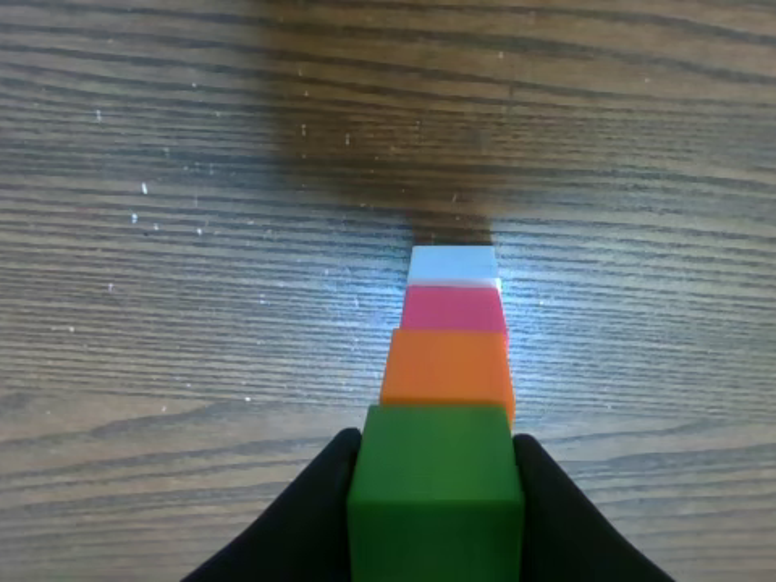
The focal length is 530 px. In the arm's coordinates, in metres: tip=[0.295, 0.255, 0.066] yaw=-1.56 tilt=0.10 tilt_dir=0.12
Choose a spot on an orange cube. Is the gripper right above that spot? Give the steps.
Orange cube: at (447, 364)
Going straight down, the gripper lands at: (437, 459)
Error right in the picture ≈ 0.001 m
Error up in the picture ≈ 0.012 m
Picture right, in the arm's axes = (cos(yaw), sin(yaw)) = (cos(-1.56), sin(-1.56)) = (0.011, -1.000)
Picture up, in the arm's axes = (-sin(yaw), cos(yaw)) = (1.000, 0.011)
Move = error right × picture right + error up × picture up = 0.001 × (0.011, -1.000) + 0.012 × (1.000, 0.011) = (0.012, -0.001) m
Target = tip + move = (0.295, 0.255) + (0.012, -0.001) = (0.307, 0.254) m
Distance to move = √(0.012² + (-0.001)²) = 0.012 m
Lined up (within 0.02 m)? 0.012 < 0.02, so yes
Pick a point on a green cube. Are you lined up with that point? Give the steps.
Green cube: at (435, 498)
Going straight down, the gripper lands at: (437, 459)
Error right in the picture ≈ 0.000 m
Error up in the picture ≈ 0.009 m (measured in the arm's xy plane; from this camera angle, the point appears below the landing spot)
Picture right, in the arm's axes = (cos(yaw), sin(yaw)) = (cos(-1.56), sin(-1.56)) = (0.011, -1.000)
Picture up, in the arm's axes = (-sin(yaw), cos(yaw)) = (1.000, 0.011)
Move = error right × picture right + error up × picture up = 0.000 × (0.011, -1.000) + 0.009 × (1.000, 0.011) = (0.009, 0.000) m
Target = tip + move = (0.295, 0.255) + (0.009, 0.000) = (0.304, 0.255) m
Distance to move = √(0.009² + 0.000²) = 0.009 m
Lined up (within 0.02 m)? 0.009 < 0.02, so yes
